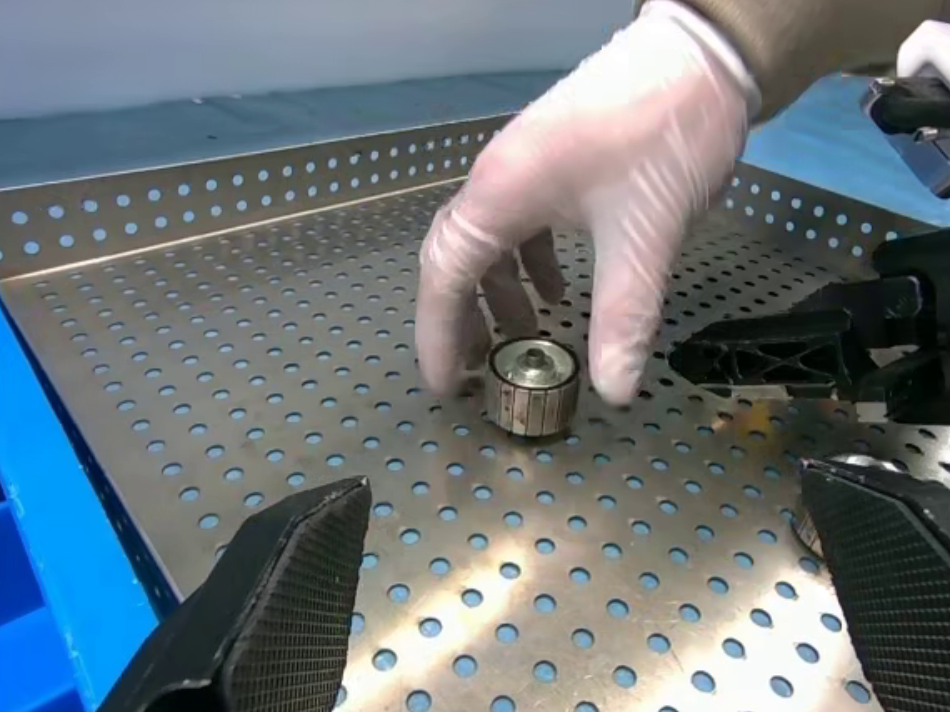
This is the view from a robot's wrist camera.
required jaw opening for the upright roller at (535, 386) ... 3.4 centimetres
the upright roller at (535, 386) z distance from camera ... 23.2 centimetres
